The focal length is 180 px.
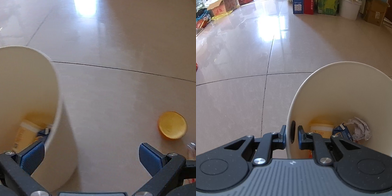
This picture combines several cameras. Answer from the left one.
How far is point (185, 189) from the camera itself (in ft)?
0.183

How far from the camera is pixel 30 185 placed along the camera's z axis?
0.062m

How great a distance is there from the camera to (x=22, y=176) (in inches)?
2.63

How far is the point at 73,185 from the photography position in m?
0.356
